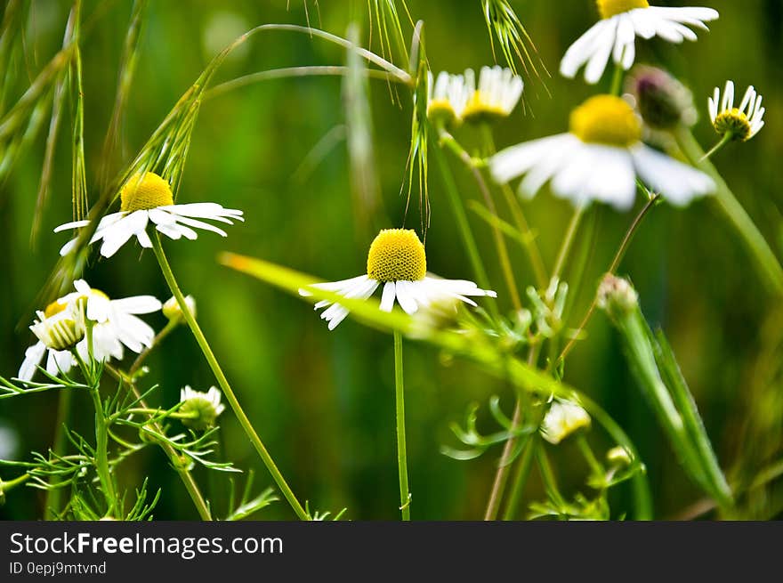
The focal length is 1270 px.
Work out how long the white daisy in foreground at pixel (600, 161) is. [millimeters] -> Approximately 25 millimeters
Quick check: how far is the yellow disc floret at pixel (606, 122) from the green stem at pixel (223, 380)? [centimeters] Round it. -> Approximately 7 centimeters
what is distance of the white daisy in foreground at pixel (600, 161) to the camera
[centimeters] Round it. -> Approximately 14 centimeters
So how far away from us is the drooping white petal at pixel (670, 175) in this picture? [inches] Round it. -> Approximately 6 inches
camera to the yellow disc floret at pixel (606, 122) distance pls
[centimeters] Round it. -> Approximately 15 centimeters
